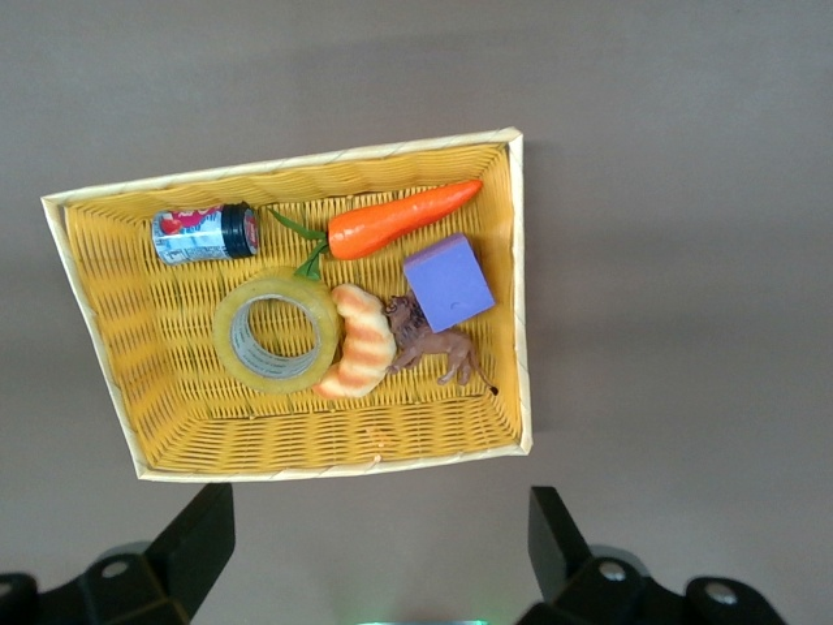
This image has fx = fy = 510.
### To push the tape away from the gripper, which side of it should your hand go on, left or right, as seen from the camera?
right

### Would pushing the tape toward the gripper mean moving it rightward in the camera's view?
yes

